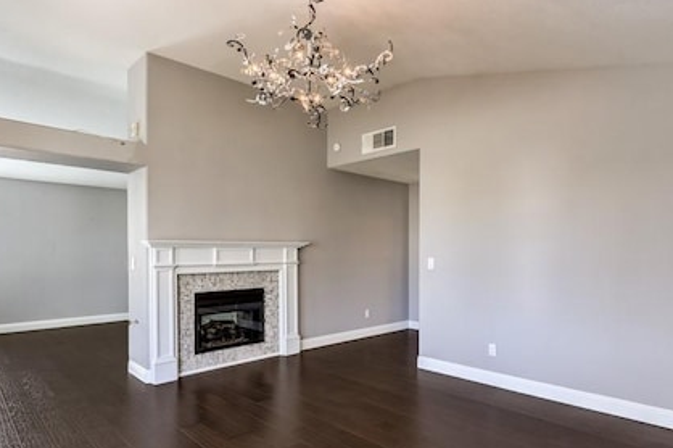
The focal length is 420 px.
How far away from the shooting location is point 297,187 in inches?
227

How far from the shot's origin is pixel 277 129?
5596mm

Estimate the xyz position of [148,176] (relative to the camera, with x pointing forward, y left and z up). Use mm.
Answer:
(4530, 1904, 465)

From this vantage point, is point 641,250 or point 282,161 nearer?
point 641,250

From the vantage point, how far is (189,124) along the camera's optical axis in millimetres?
4850

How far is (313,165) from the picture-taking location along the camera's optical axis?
5.94 meters

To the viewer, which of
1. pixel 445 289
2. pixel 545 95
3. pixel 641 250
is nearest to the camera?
pixel 641 250

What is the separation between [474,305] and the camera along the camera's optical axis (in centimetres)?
427

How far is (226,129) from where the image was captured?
16.9ft

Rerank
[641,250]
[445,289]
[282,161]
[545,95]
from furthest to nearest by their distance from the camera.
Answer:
[282,161] > [445,289] > [545,95] > [641,250]

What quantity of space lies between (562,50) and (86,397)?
204 inches

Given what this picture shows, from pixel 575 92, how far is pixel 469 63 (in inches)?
39.2

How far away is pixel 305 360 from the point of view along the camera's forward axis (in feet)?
17.1

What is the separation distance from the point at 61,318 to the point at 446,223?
7.31 m

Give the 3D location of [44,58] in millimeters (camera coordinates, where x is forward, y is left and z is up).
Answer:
(4518, 2847, 1596)

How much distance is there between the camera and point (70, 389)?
169 inches

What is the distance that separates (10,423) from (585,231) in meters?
5.05

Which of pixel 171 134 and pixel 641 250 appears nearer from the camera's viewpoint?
pixel 641 250

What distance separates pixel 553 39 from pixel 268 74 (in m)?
2.14

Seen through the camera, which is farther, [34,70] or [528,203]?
[34,70]

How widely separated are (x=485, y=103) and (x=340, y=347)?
364 cm

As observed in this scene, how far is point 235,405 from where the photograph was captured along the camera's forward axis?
372cm

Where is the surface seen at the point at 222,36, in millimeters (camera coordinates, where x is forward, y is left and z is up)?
(4007, 993, 1659)
